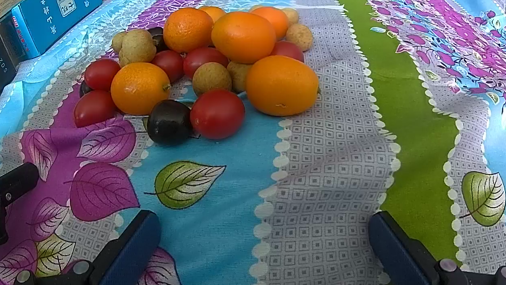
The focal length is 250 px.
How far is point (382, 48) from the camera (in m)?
0.19
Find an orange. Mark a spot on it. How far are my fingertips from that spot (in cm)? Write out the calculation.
Where the fingertips would meet: at (268, 211), depth: about 12.9 cm
Orange: at (281, 86), depth: about 12.9 cm
Ahead = object depth - fingertip depth = 12.9 - 12.9 = 0.0 cm
Right of the fingertips: about 0.7 cm
Down from the fingertips: about -6.6 cm
Total distance = sqrt(ahead^2 + right^2 + down^2) = sqrt(0.0^2 + 0.7^2 + (-6.6)^2) = 6.6 cm
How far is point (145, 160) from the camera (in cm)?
12.4
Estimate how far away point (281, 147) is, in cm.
12.7
